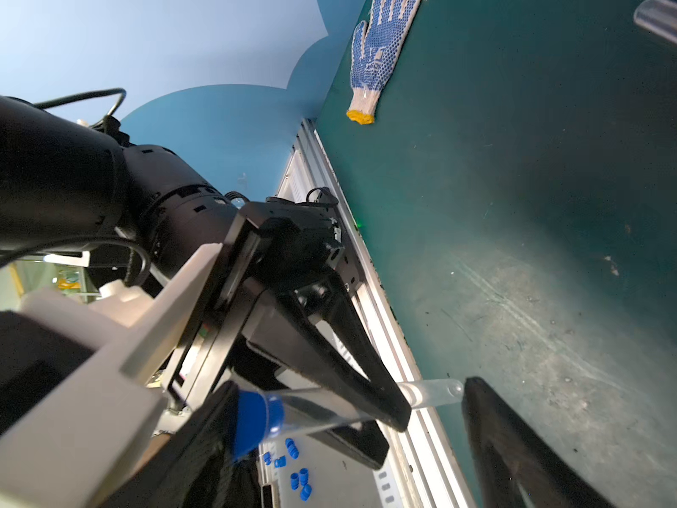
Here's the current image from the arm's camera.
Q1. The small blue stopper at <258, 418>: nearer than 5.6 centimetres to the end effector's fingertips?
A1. Yes

